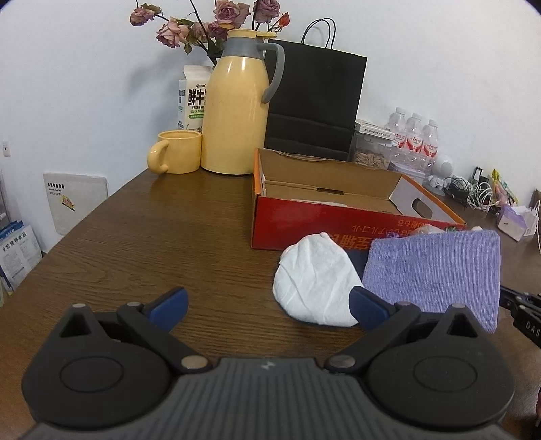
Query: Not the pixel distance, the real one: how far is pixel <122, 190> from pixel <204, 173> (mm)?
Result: 177 millimetres
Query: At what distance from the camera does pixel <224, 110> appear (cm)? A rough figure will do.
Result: 46 centimetres
